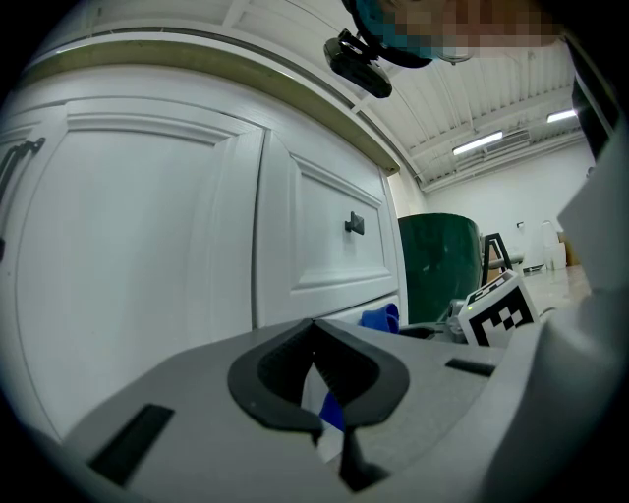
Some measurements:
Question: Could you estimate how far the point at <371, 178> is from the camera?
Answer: Roughly 307 mm.

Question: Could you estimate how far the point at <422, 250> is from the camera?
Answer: Roughly 559 mm.

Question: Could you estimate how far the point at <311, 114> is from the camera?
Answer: Roughly 215 mm.

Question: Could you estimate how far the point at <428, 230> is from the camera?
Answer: Roughly 547 mm.

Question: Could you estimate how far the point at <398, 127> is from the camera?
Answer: Roughly 2182 mm.

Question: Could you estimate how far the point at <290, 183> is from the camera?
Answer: Roughly 163 mm.

